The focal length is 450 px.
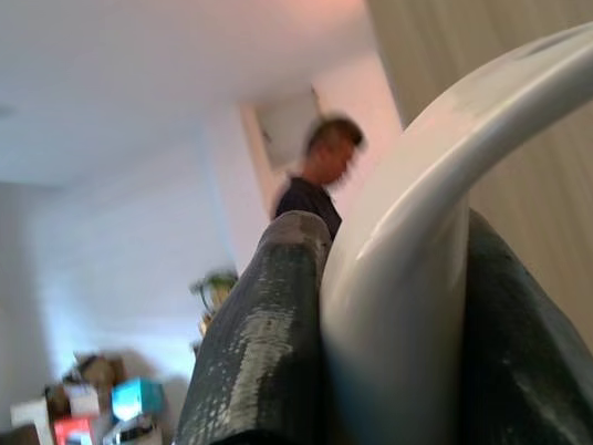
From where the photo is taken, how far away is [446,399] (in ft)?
0.196

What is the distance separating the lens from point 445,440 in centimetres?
6.1

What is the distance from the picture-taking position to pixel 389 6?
2.525ft

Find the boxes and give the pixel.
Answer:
(68, 431)

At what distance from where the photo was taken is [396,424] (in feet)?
0.197

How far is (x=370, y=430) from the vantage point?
61 mm
